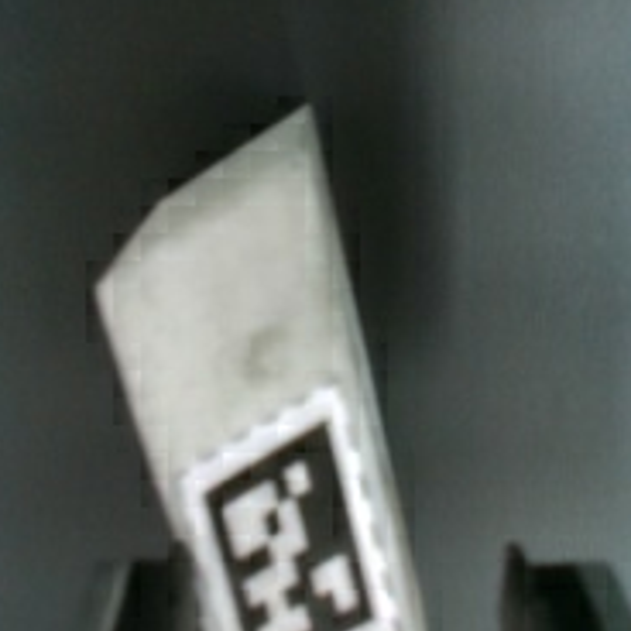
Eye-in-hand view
Q: Pixel [156, 152] — depth?
A: 4.8 inches
Q: What's the distance to pixel [245, 409] from the camera position?
A: 4.4 inches
Q: distance pixel [550, 406] and pixel [536, 210]
A: 1.1 inches
Q: For this image, determine the depth of pixel [550, 406].
A: 5.2 inches
Q: If I'm looking through this camera, how far away is pixel [536, 210]?
A: 4.9 inches
Q: What's the depth of pixel [574, 60] in this frame?
A: 4.6 inches
Q: Find the distance between pixel [320, 25] and the camera.
A: 4.6 inches
Q: At what distance from the camera does pixel [413, 296] appear?
A: 5.0 inches
